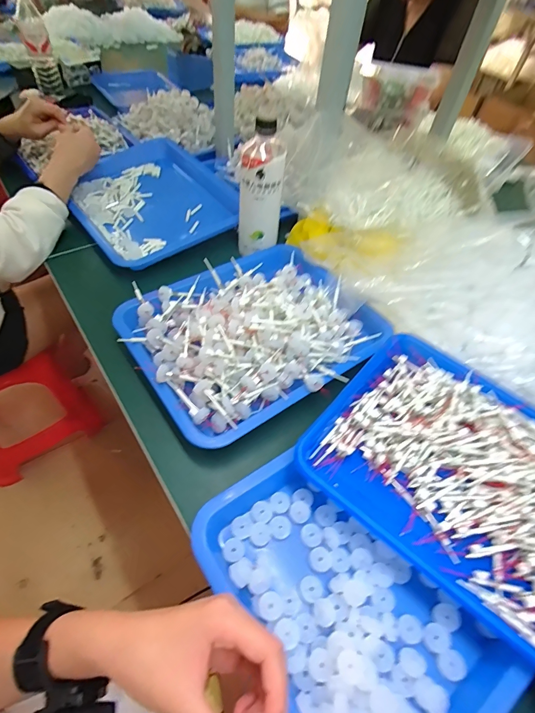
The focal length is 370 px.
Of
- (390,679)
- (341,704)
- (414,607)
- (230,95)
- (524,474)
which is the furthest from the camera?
(230,95)

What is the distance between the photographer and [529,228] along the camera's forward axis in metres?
0.533

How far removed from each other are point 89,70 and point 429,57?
3.748 ft

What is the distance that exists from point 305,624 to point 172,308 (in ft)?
1.312

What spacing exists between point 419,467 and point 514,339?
21.1 centimetres

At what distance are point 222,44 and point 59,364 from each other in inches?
32.89

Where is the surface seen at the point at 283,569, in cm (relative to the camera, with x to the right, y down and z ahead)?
(1.6, 20.4, 35.2)

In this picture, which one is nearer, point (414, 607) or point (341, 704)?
point (341, 704)

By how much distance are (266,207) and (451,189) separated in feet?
1.009

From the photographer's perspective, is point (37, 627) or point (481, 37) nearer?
point (37, 627)

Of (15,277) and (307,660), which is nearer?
(307,660)

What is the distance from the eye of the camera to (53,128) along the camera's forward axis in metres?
0.737

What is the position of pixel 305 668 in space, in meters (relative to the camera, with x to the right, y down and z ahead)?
(0.032, 0.256, 0.303)

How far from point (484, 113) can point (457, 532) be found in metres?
2.718

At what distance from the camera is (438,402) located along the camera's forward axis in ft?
1.388

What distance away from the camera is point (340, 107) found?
553mm

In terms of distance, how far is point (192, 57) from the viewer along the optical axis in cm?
117.9

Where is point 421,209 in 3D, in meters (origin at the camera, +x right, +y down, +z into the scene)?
(0.246, -0.236, 0.590)

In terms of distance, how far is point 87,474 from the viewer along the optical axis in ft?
3.885

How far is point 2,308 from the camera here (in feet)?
2.588

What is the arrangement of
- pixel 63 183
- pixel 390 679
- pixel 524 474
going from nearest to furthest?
pixel 390 679 < pixel 524 474 < pixel 63 183

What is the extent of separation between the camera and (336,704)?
0.277 m

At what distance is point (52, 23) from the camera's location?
1320 mm
